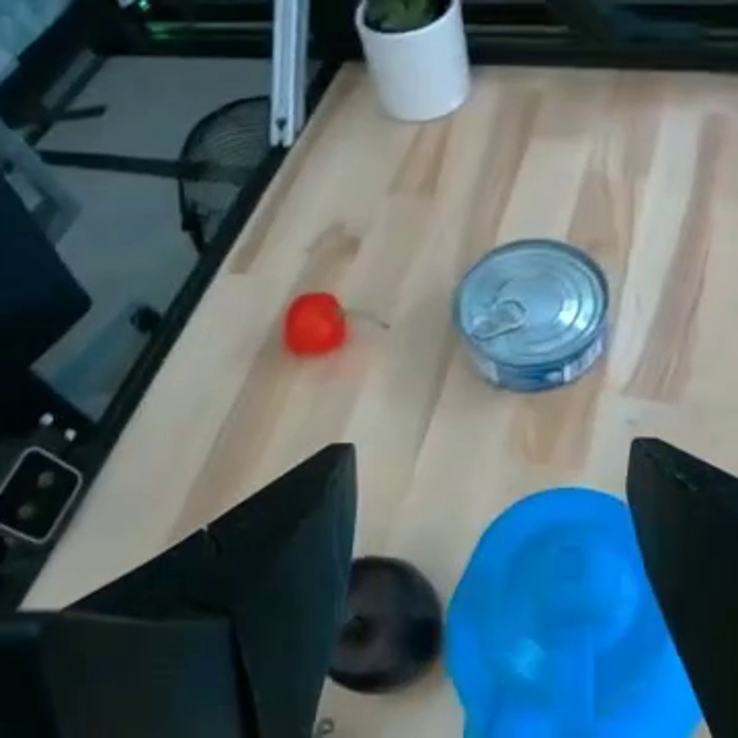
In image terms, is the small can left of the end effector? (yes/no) no
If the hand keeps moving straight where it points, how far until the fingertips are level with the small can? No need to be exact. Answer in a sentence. The gripper's remaining advance to be level with the small can is 265mm.
